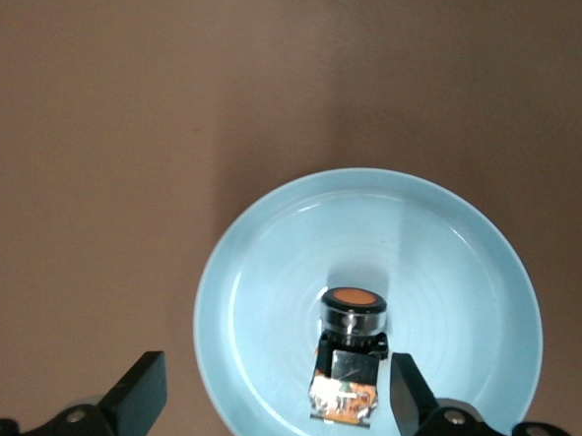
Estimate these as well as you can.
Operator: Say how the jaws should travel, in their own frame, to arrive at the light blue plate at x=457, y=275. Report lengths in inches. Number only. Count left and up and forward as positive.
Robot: [-4, 1, 2]
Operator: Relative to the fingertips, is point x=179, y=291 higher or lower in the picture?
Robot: Higher.
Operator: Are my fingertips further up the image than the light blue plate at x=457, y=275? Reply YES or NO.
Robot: NO.
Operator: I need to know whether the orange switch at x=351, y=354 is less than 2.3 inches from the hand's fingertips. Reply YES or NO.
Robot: YES.
